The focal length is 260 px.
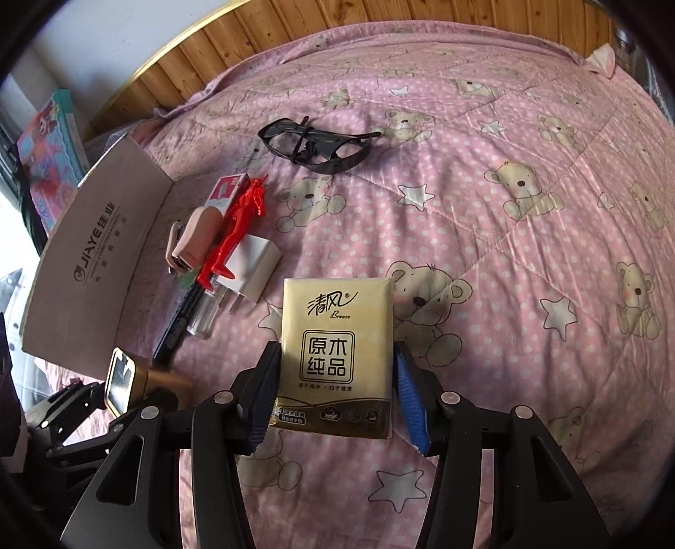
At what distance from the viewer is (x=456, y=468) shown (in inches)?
1.83

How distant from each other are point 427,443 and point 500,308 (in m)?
0.097

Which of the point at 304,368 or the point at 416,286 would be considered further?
the point at 416,286

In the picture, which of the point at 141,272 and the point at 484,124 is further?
the point at 141,272

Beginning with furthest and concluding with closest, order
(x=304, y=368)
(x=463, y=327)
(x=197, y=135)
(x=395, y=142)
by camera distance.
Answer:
(x=197, y=135), (x=395, y=142), (x=463, y=327), (x=304, y=368)

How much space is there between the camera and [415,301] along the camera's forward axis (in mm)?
145

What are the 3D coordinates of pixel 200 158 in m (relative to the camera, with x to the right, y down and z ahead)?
(-0.208, -0.189, 0.334)

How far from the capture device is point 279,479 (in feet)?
0.386

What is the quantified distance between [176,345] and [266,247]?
11.6 cm

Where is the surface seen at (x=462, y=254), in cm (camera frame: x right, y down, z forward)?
(7.9, -1.5, 14.6)

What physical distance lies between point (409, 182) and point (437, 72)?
0.819 ft

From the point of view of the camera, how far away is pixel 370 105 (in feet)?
0.825

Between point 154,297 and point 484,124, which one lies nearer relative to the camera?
point 484,124

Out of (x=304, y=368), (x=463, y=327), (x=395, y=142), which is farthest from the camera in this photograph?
(x=395, y=142)

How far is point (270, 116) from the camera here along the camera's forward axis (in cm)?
31.3

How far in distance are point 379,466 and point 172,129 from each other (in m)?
0.737

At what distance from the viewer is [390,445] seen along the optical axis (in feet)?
0.371

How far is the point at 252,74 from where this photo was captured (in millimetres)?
458

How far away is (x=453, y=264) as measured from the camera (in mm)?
146

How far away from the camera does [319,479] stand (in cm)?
11.3

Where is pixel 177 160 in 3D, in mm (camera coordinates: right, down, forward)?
(-284, -216, 372)

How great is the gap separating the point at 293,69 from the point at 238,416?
0.571m

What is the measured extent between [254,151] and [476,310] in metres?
0.286
